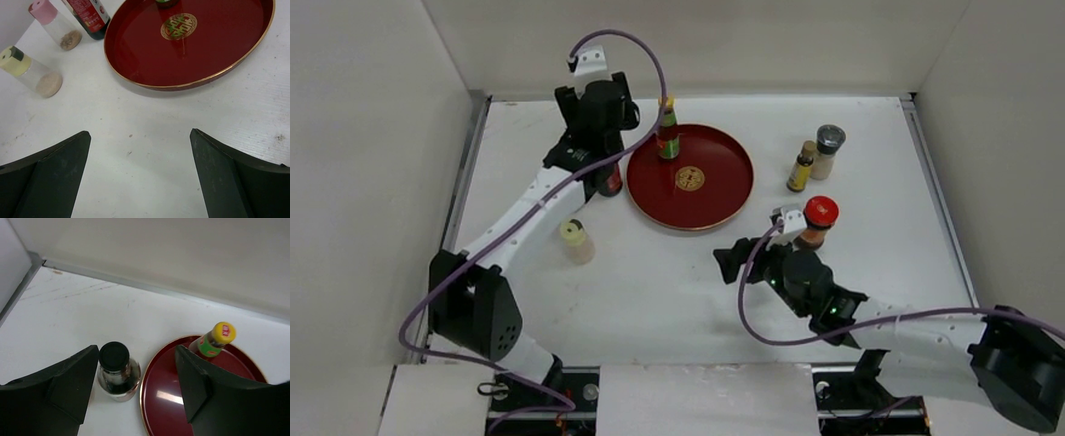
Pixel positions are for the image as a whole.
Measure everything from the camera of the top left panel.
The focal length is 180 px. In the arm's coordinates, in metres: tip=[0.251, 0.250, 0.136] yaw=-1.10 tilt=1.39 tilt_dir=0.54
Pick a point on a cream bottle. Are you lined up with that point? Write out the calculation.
Cream bottle: at (27, 70)
Where the gripper would land if lowered vertically: (173, 162)
Offset right in the picture ~ -0.246 m
Offset up in the picture ~ 0.176 m
Picture right, in the arm's axes = (cos(yaw), sin(yaw)) = (cos(-1.10), sin(-1.10)) = (0.454, -0.891)
Picture up, in the arm's axes = (-sin(yaw), cos(yaw)) = (0.891, 0.454)
Move = offset right * picture right + offset up * picture up = -0.246 * (0.454, -0.891) + 0.176 * (0.891, 0.454) = (0.045, 0.299) m
Goal = tip + move = (0.251, 0.250) + (0.045, 0.299) = (0.296, 0.549) m
Distance to move = sqrt(0.045**2 + 0.299**2) = 0.302 m
Lined up (within 0.02 m)? 0.302 >= 0.02, so no
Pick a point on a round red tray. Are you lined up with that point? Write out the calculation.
Round red tray: at (136, 63)
Where the gripper would land if lowered vertically: (173, 162)
Offset right in the picture ~ -0.051 m
Offset up in the picture ~ 0.186 m
Picture right, in the arm's axes = (cos(yaw), sin(yaw)) = (cos(-1.10), sin(-1.10)) = (0.454, -0.891)
Picture up, in the arm's axes = (-sin(yaw), cos(yaw)) = (0.891, 0.454)
Move = offset right * picture right + offset up * picture up = -0.051 * (0.454, -0.891) + 0.186 * (0.891, 0.454) = (0.143, 0.130) m
Goal = tip + move = (0.251, 0.250) + (0.143, 0.130) = (0.394, 0.380) m
Distance to move = sqrt(0.143**2 + 0.130**2) = 0.193 m
Lined up (within 0.02 m)? 0.193 >= 0.02, so no
